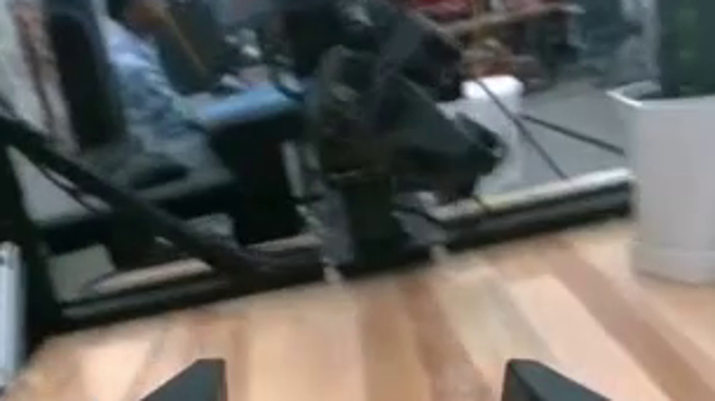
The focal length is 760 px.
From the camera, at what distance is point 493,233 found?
783 millimetres

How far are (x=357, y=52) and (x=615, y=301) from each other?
11.14 inches

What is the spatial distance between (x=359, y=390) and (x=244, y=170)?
612mm

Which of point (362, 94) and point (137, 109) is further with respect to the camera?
point (137, 109)

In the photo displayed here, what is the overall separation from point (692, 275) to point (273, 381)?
330mm

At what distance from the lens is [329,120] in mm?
583

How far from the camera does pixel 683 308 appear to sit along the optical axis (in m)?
0.562

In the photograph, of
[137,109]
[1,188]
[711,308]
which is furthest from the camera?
[137,109]

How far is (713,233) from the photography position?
580mm

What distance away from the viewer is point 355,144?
0.587 metres

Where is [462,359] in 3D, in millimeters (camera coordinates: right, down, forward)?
(75, 117, 553)

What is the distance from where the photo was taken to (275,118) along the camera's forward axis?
41.86 inches

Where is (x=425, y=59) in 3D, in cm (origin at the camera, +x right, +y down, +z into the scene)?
(5.2, -11.1, 62.6)

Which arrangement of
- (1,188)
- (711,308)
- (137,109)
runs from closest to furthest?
1. (711,308)
2. (1,188)
3. (137,109)

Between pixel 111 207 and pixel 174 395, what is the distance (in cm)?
68.5

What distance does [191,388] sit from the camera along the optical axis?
0.299ft

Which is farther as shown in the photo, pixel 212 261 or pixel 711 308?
pixel 212 261

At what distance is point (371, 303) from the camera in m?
0.698

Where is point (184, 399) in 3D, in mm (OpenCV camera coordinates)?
(-21, 24, 86)

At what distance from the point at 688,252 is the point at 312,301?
332 mm

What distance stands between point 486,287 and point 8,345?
45.2cm

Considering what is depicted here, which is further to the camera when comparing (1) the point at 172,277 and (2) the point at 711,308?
(1) the point at 172,277

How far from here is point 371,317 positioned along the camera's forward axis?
66.7 cm
